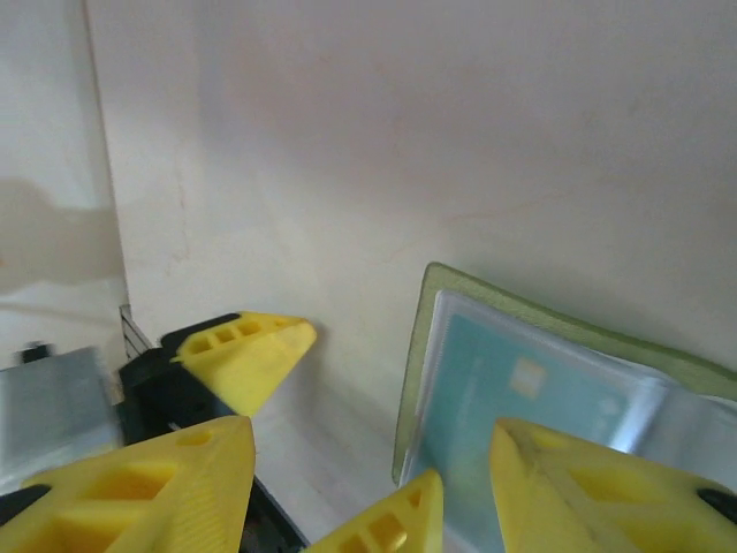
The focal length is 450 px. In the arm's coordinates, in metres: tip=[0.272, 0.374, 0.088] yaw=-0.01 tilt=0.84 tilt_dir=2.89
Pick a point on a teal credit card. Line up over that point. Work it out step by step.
Teal credit card: at (492, 365)
Going straight down, the gripper lands at: (515, 357)
Offset right in the image ≈ -0.007 m
Offset up in the image ≈ -0.006 m
Image right, in the arm's axes = (cos(yaw), sin(yaw)) = (cos(-0.01), sin(-0.01)) = (1.000, -0.010)
Image up, in the arm's axes = (-sin(yaw), cos(yaw)) = (0.010, 1.000)
Move = offset right * image right + offset up * image up = -0.007 * (1.000, -0.010) + (-0.006) * (0.010, 1.000) = (-0.007, -0.006) m
Target = tip + move = (0.272, 0.374) + (-0.007, -0.006) = (0.265, 0.368) m
Length of the move = sqrt((-0.007)^2 + (-0.006)^2) = 0.009 m
Already lined up (within 0.02 m)? 0.009 < 0.02, so yes
